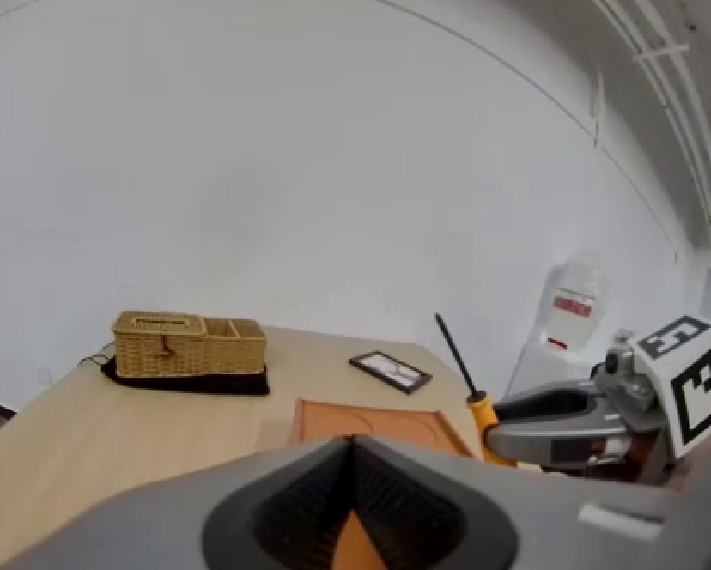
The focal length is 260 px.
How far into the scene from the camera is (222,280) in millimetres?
812

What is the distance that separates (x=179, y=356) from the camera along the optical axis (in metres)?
0.419

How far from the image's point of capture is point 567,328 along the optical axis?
105.4 cm

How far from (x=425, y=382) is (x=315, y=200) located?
666 mm

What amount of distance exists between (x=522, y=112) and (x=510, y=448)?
4.667ft

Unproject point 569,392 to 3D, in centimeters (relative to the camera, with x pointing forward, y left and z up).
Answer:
(18.0, -18.9, -8.9)

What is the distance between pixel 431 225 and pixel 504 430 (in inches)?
35.30

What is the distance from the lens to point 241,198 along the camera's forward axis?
31.11 inches

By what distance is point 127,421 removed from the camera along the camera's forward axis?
11.00 inches

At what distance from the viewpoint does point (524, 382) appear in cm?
117.1

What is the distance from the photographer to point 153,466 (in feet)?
0.749

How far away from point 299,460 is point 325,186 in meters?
0.878

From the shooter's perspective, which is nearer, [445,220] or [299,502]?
[299,502]

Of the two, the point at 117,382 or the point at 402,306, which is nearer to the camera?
the point at 117,382

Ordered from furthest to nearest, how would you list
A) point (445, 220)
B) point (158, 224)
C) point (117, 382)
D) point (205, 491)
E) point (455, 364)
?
point (455, 364)
point (445, 220)
point (158, 224)
point (117, 382)
point (205, 491)

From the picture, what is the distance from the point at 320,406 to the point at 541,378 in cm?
125.8

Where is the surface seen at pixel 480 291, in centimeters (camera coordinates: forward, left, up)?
(107.8, -54.2, -1.9)

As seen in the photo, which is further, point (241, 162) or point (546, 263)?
point (546, 263)

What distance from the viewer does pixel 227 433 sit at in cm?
33.3

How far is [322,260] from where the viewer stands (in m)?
0.889

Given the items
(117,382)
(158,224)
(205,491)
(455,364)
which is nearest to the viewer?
(205,491)

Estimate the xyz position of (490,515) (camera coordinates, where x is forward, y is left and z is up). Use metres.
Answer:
(0.040, -0.031, -0.050)

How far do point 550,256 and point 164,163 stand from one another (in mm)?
1696
